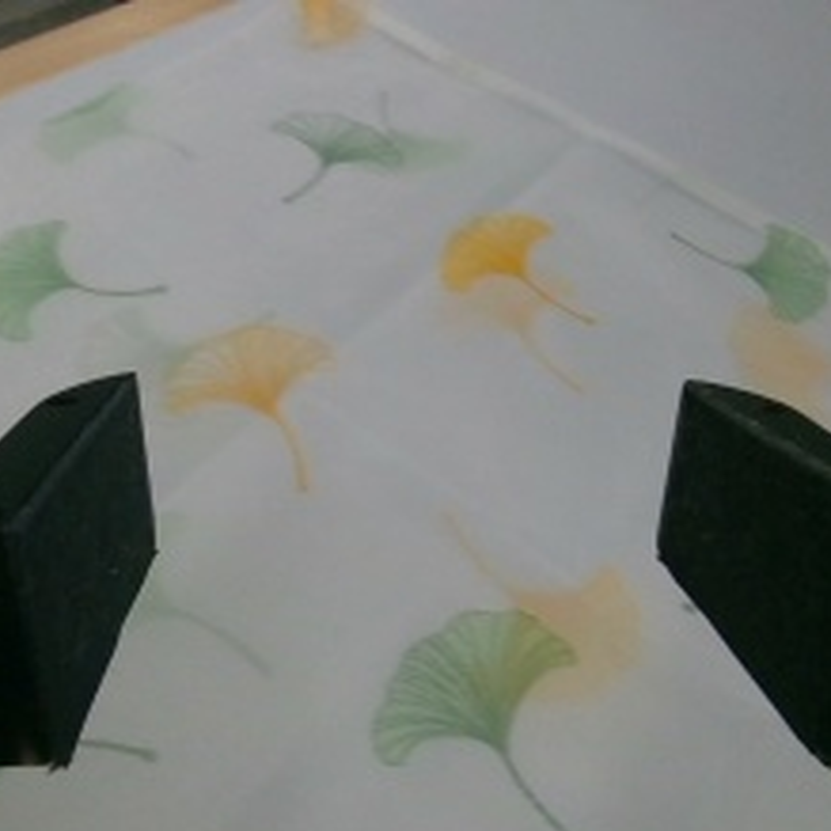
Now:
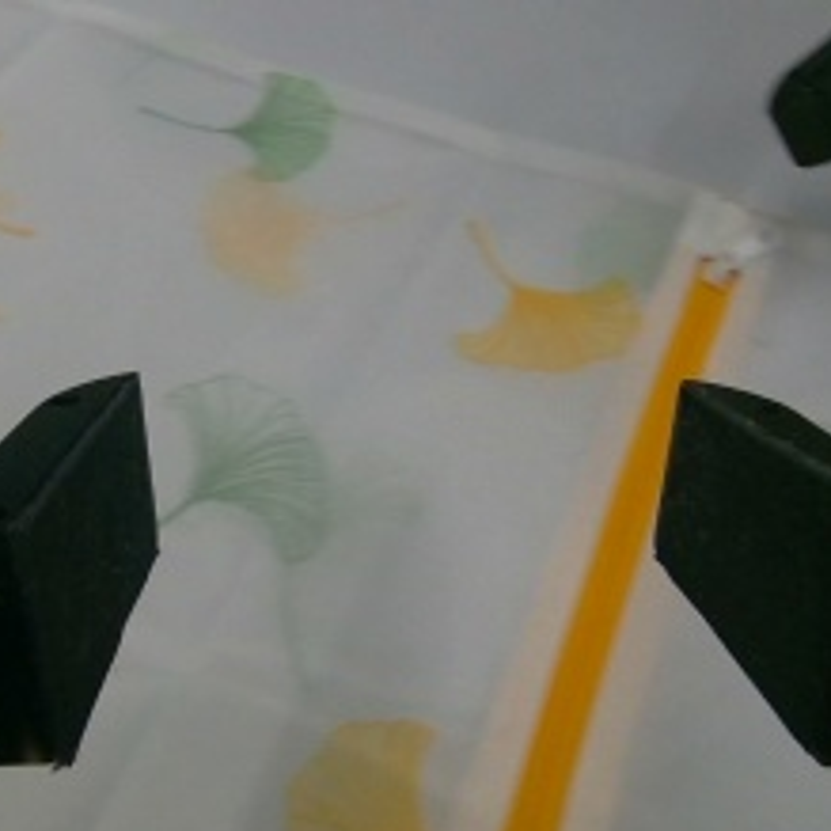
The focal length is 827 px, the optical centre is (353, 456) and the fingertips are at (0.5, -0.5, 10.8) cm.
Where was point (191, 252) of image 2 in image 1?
[731, 368]
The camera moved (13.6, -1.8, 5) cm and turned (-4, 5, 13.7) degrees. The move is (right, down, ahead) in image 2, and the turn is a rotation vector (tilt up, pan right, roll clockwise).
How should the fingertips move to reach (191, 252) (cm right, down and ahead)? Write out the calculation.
Same point in image 1: (731, 368)
Lens distortion: small
Corrected for the turn = (731, 368) rotated by (4, -5, -13.7) degrees = (615, 236)
Disparity in x = 615 - 191 = 424 px
Pixels from centre = 615 - 353 = 262 px
Depth = (focal length * move right - pixels from centre * move ahead) / disparity = (827 * 13.6 - 262 * 5) / 424 = (11247.2 - 1310) / 424 = 9937.2 / 424 = 23.4 cm
Right of the camera = (x - centre x) * depth / focal length = (191 - 353) * 23.4 / 827 = -4.6 cm
Down from the camera = (y - centre y) * depth / focal length = (252 - 456) * 23.4 / 827 = -5.8 cm
Offset = (right, down, depth) - fingertips = (-4.6, -5.8, 23.4) - (0.5, -0.5, 10.8) = (-5.1, -5.3, 12.6) cm
Between the fingers? no
